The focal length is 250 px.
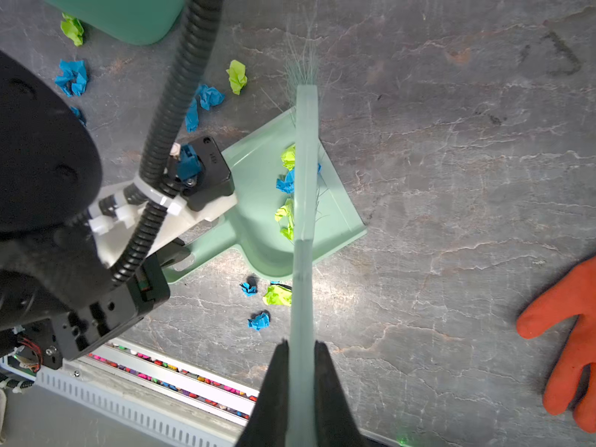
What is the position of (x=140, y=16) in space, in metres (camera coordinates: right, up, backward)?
(-0.155, 0.191, -0.241)

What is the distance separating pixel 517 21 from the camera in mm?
217

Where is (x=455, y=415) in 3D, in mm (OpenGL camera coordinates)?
(179, -203, -290)

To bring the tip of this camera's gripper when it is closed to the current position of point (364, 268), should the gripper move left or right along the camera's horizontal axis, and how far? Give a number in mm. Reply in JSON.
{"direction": "right", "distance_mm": 75}

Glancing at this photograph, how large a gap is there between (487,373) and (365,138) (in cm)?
27.0

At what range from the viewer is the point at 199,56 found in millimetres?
82

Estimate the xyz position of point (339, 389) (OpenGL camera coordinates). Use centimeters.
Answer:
(1.2, -4.4, -7.3)

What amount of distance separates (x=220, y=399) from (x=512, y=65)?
493mm

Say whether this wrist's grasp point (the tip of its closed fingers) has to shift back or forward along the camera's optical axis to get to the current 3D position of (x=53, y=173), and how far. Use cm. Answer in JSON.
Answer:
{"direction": "back", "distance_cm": 1.8}

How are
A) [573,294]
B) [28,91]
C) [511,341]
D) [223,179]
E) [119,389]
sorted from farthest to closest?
[119,389]
[511,341]
[573,294]
[223,179]
[28,91]

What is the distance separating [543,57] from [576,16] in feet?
0.120

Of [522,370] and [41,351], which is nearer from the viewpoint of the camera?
[522,370]

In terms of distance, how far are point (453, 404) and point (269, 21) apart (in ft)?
1.454

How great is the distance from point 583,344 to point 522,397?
3.19 inches

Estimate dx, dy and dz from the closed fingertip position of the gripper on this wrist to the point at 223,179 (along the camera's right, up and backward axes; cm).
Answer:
(-4.4, 7.3, -5.6)

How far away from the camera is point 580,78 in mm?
215

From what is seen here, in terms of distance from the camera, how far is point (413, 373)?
0.955ft

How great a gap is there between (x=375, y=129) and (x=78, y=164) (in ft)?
0.791

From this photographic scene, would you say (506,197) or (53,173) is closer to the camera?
(53,173)

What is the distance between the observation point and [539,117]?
226mm

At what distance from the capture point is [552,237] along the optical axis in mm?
241

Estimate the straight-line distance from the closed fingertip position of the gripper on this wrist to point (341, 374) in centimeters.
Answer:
25.2

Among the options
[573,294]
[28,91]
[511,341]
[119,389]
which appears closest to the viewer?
[28,91]

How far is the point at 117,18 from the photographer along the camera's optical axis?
0.766 feet

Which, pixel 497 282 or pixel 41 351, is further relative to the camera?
pixel 41 351

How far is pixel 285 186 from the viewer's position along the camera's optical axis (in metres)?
0.282

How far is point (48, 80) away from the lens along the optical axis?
325mm
